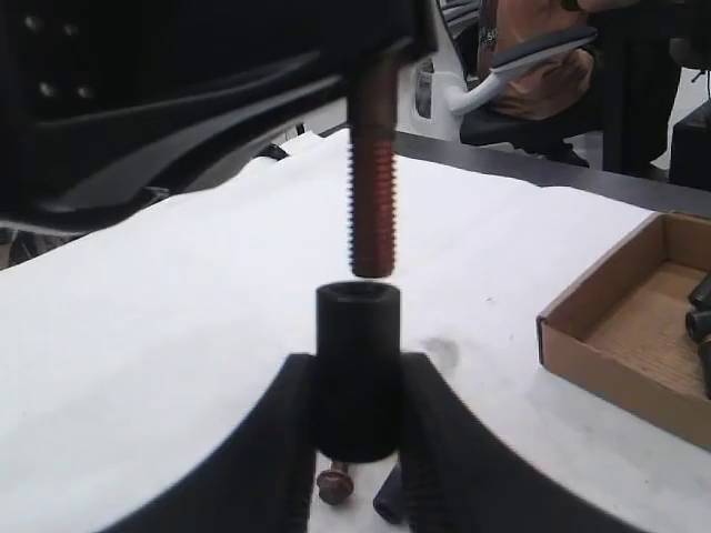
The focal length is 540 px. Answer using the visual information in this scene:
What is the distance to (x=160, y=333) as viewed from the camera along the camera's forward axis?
1.572ft

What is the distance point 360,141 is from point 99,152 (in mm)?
50

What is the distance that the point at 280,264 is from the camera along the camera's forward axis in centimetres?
53.9

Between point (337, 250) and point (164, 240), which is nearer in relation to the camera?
point (337, 250)

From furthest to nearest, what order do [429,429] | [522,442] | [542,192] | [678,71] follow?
[678,71], [542,192], [522,442], [429,429]

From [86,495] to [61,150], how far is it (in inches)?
12.59

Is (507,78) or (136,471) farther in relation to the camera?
(507,78)

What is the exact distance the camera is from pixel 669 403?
291 millimetres

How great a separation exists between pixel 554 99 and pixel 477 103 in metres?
0.214

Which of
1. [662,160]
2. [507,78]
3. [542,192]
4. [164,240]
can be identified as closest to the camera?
[542,192]

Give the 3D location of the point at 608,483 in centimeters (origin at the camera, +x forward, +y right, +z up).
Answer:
(28.3, 13.0, -12.4)

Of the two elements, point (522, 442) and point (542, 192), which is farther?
point (542, 192)

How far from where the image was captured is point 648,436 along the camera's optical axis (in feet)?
0.990

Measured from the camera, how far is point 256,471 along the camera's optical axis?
0.074 m

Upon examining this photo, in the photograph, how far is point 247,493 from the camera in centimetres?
6.8

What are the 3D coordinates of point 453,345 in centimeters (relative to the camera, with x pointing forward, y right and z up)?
(39.2, 7.0, -7.4)

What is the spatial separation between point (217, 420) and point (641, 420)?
0.872 ft

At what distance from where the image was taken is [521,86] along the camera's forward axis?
146.8cm

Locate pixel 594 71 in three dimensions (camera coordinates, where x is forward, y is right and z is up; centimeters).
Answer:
(145.6, 63.3, 45.4)

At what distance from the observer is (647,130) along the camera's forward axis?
1.516m

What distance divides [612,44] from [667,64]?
1.089ft

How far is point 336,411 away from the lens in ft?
0.345

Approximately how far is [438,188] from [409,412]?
20.84 inches
